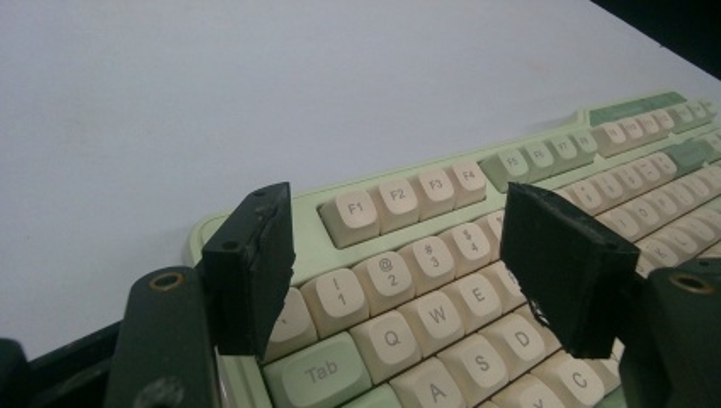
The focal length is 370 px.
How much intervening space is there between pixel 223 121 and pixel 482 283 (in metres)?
0.16

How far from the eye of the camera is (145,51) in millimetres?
227

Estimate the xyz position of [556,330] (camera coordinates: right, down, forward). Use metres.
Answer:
(0.042, 0.027, 0.079)

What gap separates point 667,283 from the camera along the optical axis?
61mm

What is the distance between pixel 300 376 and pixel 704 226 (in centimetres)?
21.0

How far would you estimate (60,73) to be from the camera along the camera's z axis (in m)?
0.20

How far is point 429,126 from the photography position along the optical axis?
0.793 feet

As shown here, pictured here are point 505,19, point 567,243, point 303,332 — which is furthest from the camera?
point 505,19

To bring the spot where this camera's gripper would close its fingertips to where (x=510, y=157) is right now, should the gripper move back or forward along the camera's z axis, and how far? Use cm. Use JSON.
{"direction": "forward", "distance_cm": 6.2}

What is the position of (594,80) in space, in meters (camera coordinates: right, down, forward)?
(0.217, -0.115, 0.341)

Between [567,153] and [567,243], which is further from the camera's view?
[567,153]

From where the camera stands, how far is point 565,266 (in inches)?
3.00

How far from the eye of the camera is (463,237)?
14.0 cm

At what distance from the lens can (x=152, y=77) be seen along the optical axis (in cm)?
21.3

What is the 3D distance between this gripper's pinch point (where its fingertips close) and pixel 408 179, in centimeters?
4.3

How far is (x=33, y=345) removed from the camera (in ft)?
0.39

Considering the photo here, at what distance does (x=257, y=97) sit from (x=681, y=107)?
0.28m

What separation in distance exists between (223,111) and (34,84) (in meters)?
0.09

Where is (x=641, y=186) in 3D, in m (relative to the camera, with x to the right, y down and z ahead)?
(0.148, -0.010, 0.193)

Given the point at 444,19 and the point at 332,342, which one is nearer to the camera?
the point at 332,342

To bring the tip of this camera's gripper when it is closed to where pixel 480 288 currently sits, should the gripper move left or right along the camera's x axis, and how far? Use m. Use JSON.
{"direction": "right", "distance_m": 0.033}

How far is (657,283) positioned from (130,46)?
0.28 meters

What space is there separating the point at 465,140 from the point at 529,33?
22.3 cm

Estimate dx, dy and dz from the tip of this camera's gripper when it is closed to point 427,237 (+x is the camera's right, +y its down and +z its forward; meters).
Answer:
(0.015, 0.010, 0.024)

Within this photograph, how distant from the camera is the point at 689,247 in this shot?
6.77 inches

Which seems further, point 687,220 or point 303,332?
point 687,220

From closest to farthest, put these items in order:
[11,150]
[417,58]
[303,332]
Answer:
1. [303,332]
2. [11,150]
3. [417,58]
